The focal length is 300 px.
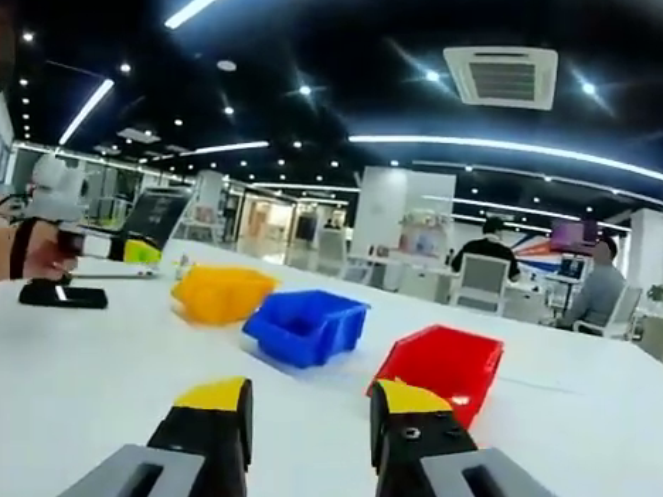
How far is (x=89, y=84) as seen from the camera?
2.83m

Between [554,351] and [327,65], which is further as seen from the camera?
[327,65]

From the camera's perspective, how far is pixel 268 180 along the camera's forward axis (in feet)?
15.52

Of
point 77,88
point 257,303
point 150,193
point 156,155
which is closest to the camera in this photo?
point 257,303

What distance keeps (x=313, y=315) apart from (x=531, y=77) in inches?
99.12

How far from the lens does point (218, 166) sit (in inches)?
186.89

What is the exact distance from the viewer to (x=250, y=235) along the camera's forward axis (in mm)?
4590

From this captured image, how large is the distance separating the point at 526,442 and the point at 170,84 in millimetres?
4486

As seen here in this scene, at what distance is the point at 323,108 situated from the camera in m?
3.67

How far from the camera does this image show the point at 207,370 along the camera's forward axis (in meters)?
0.31

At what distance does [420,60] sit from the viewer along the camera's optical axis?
2347 mm

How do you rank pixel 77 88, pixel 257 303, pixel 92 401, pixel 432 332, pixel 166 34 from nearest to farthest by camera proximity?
pixel 92 401, pixel 432 332, pixel 257 303, pixel 166 34, pixel 77 88

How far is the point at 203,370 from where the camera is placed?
309 mm

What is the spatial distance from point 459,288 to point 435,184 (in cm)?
209.7

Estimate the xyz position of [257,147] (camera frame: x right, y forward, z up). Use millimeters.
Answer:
(-1229, 4687, 1685)

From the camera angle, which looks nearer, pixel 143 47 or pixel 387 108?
pixel 143 47

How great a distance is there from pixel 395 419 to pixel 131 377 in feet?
0.95

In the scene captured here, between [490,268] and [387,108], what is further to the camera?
[387,108]

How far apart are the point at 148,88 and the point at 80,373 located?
448.5 centimetres

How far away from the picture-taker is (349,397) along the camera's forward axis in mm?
321

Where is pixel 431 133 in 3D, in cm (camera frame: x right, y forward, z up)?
(142.0, 380.9, 159.2)

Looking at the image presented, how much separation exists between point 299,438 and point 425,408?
193 millimetres

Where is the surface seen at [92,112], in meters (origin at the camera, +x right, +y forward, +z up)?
(-4.083, 3.518, 2.351)
